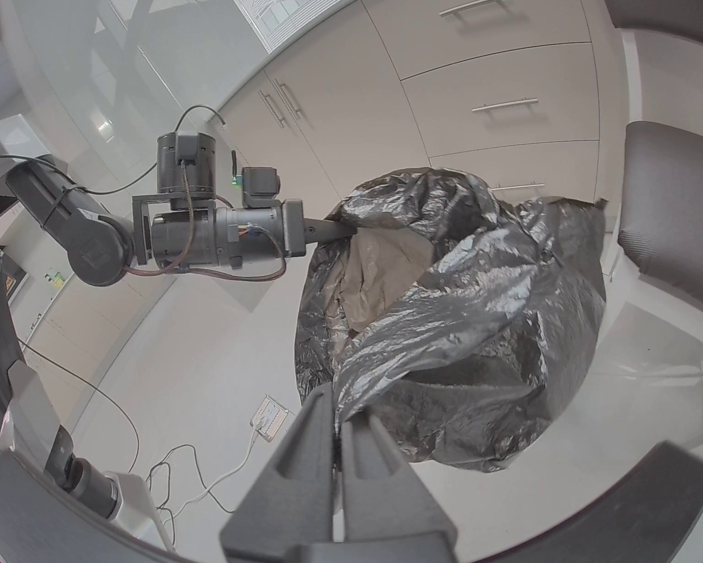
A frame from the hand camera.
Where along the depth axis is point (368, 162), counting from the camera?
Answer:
27.6 in
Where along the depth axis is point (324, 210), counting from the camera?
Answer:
38.6 in
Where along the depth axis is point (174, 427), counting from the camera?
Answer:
30.7 in
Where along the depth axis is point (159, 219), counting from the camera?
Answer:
6.6 in
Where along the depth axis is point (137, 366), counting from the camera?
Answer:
49.5 in
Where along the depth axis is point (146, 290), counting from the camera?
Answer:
66.6 in
